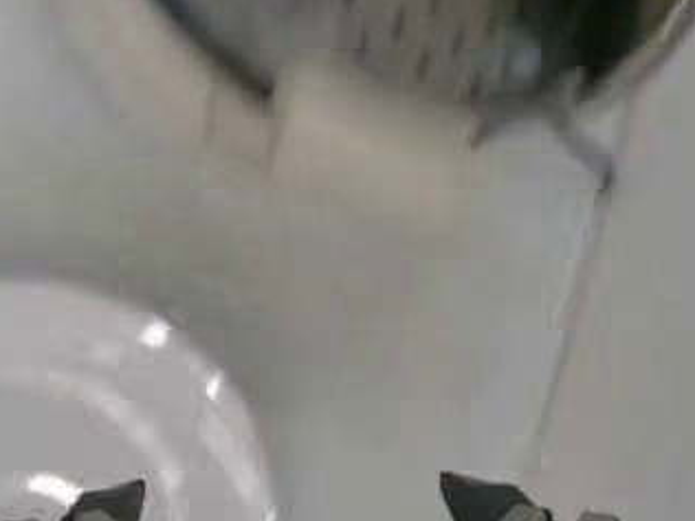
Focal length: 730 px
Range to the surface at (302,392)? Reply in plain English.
47.4 centimeters.

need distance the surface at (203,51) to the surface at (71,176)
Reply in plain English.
About 15.8 centimeters.

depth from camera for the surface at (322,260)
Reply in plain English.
Roughly 48.6 centimeters from the viewpoint.

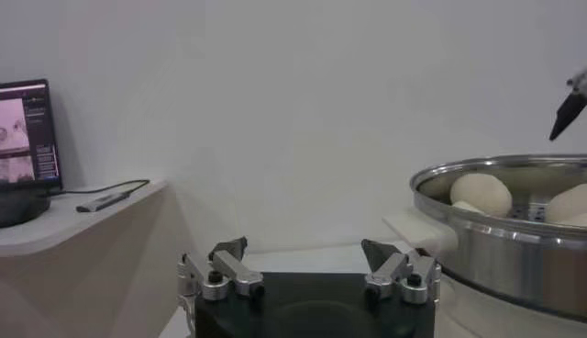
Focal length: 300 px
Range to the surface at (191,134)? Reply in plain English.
68.4 centimeters.

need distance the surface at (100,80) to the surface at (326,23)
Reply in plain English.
About 51.6 centimeters.

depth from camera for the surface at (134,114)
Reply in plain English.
Roughly 68.2 centimeters from the viewpoint.

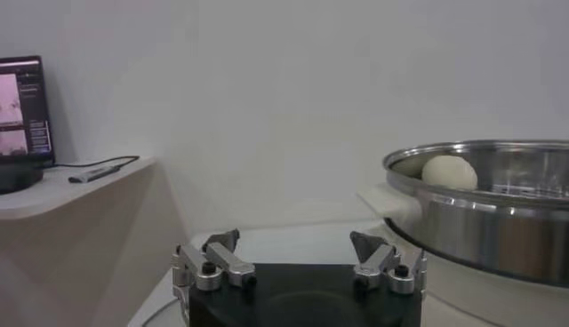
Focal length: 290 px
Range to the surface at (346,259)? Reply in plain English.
56.4 centimeters.

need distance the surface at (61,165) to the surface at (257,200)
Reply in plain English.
About 45.8 centimeters.

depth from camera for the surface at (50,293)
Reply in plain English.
Roughly 81.4 centimeters from the viewpoint.

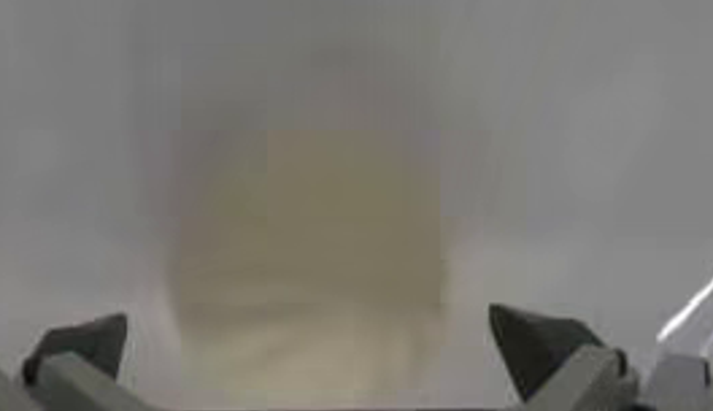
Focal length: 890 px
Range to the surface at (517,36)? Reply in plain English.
27.3 centimeters.

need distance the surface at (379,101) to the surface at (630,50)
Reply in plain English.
About 8.4 centimeters.

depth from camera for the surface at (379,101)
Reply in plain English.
Roughly 26.2 centimeters from the viewpoint.

